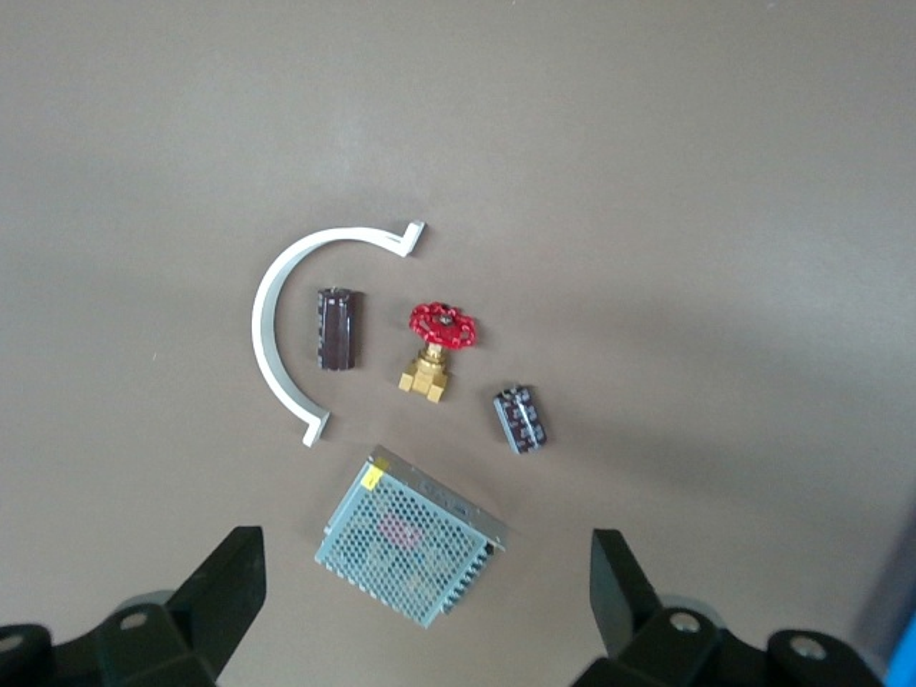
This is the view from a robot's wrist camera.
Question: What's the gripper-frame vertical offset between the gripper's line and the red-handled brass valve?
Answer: Up 5.8 centimetres.

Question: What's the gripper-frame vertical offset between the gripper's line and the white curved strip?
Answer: Up 1.9 centimetres.

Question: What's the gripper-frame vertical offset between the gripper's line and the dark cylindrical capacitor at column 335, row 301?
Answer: Up 7.6 centimetres.

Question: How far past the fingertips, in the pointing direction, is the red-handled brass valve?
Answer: About 24.6 centimetres.

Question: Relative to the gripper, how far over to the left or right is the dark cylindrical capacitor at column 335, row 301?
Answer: Left 8.7 centimetres.

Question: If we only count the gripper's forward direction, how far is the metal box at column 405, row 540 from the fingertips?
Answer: About 27.0 centimetres.

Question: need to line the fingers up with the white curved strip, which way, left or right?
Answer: Left.

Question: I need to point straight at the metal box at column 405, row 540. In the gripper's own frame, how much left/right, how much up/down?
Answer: Left 3.6 centimetres, then down 11.5 centimetres.

